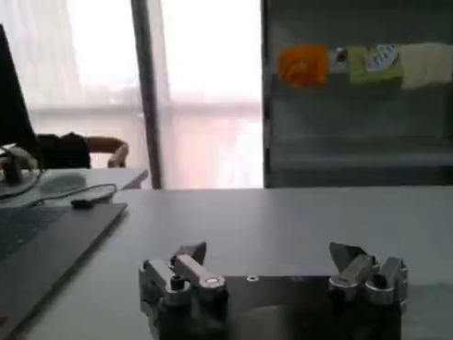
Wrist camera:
Does the fabric at 303,67 fit in 40 cm of space side to side? Answer: yes
